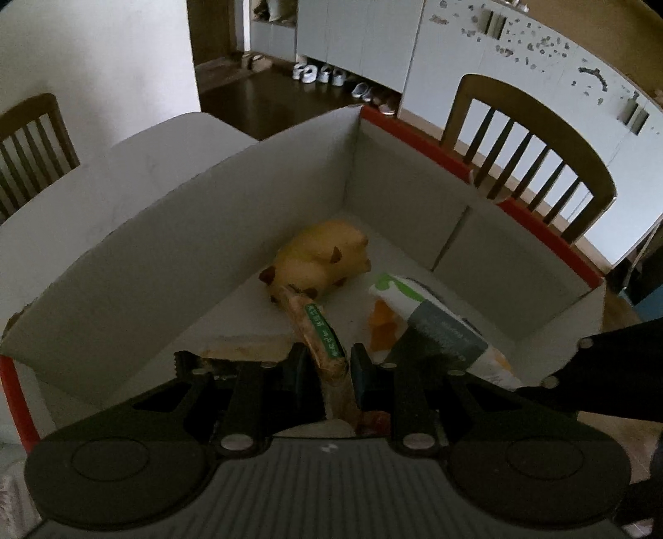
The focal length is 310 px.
**Is the distance from the camera to the white table located at (137, 149) smaller than the distance from the camera to the spot at (263, 44)?
a: No
b: Yes**
b: Yes

**Checking: how far is the green label located at (324, 332) from my camera right now?
a: 8 cm
b: 16 cm**
b: 16 cm

**Is the spot at (419, 311) nearer to the point the photo was taken from than the spot at (234, 56)?
a: No
b: Yes**
b: Yes

**Calculate the distance from the green label located at (324, 332) to the white table located at (137, 149).
a: 36 cm
b: 51 cm**
a: 36 cm

**Camera-to-spot at (171, 272) range?
a: 26 cm
b: 17 cm
c: 11 cm
d: 41 cm**
b: 17 cm

**Tell me which of the spot at (456, 377) and the spot at (474, 271) is more distant from the lens.
a: the spot at (474, 271)
b: the spot at (456, 377)**
a: the spot at (474, 271)

